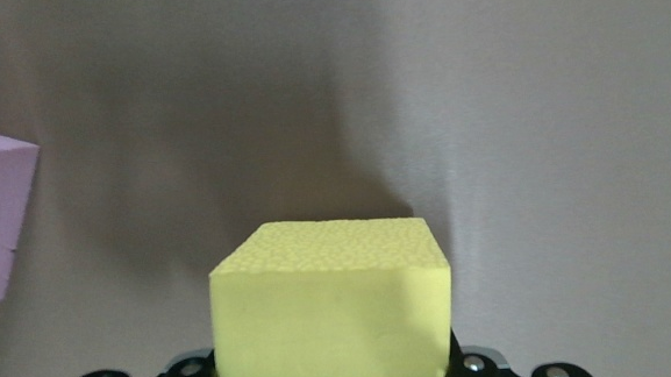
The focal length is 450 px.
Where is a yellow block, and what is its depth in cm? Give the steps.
Position in the image: (330, 311)
Opposite edges: (213, 328), (449, 328)
Span in pixels = 449 - 213 = 236 px
Physical span ~ 5.7 cm
Depth = focal length * physical span / span in pixels = 450 * 5.7 / 236 = 10.9 cm
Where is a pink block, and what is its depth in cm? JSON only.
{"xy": [18, 156], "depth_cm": 15.3}
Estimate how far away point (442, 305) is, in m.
0.108
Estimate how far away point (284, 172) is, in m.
0.171
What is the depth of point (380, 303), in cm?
10.8
